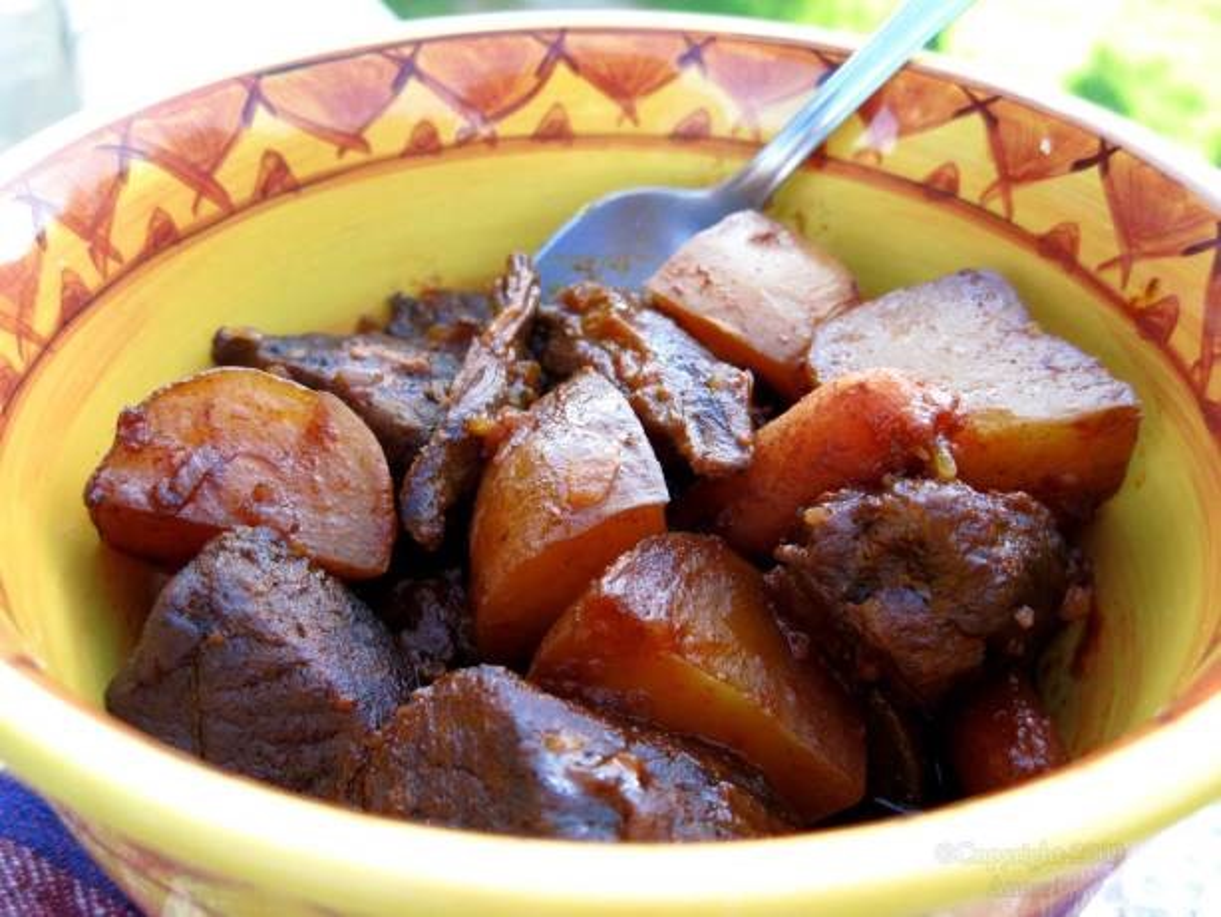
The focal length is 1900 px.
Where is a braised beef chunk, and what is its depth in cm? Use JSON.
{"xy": [553, 770], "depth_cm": 21.1}
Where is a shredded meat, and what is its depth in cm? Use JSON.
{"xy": [474, 408], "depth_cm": 28.1}
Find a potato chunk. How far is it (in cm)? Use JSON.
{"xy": [706, 669], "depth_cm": 23.9}
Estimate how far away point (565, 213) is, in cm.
33.1
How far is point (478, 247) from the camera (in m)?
0.33
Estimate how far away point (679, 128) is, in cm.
32.7
